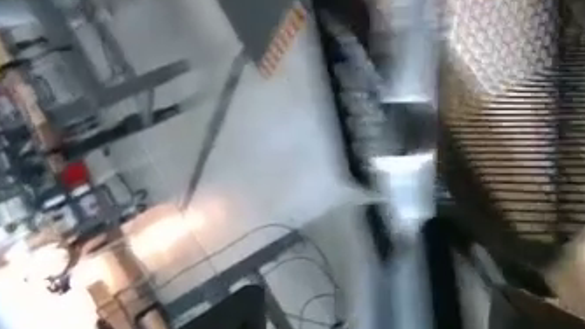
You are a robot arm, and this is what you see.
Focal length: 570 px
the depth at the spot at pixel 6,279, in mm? The depth is 3488 mm.
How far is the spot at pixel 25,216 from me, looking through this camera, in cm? 352.3 cm.
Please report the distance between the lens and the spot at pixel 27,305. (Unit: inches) Roughly 137.4 in from the viewpoint.
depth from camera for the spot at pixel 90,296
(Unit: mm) Depth: 3556 mm.
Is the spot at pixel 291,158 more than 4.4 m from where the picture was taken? nope
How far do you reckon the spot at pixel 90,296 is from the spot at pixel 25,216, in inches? 24.3 in
